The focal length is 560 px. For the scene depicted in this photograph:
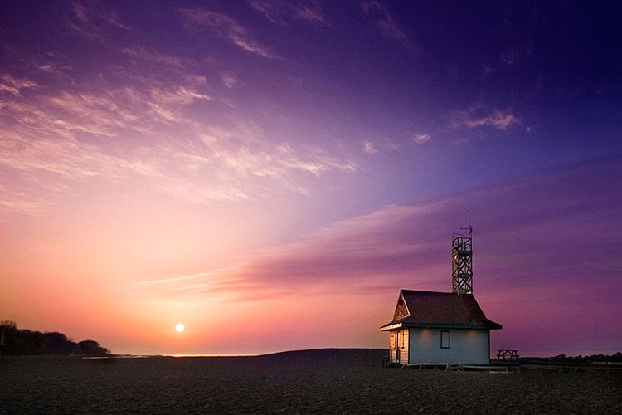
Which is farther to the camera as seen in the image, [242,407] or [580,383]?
[580,383]

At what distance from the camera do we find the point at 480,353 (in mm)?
45688

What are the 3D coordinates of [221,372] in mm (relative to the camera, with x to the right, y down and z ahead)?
(-6276, 11482, 39219)

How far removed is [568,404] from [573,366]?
24.7m

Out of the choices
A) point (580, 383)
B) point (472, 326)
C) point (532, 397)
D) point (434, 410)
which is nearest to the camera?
point (434, 410)

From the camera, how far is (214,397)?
21938 mm

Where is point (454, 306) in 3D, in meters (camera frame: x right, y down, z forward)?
(12.14, 8.41, 47.72)

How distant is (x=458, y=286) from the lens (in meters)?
54.1

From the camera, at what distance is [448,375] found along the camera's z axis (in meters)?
35.6

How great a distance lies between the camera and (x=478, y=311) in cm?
4825

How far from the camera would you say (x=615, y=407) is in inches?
784

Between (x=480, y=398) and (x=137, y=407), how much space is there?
1285 cm

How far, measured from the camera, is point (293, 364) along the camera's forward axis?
52938 mm

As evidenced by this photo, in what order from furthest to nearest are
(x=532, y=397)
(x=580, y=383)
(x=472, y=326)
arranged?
(x=472, y=326) → (x=580, y=383) → (x=532, y=397)

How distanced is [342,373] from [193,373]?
33.0ft

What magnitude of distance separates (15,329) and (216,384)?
61036 millimetres

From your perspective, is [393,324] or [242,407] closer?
[242,407]

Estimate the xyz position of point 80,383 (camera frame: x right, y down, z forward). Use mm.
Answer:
(-11533, 8800, 28078)

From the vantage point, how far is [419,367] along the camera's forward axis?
1713 inches

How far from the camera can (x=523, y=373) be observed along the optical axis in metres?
38.1

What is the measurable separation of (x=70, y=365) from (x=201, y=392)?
25520 millimetres

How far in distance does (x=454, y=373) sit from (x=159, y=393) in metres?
21.2

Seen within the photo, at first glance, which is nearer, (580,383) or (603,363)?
(580,383)
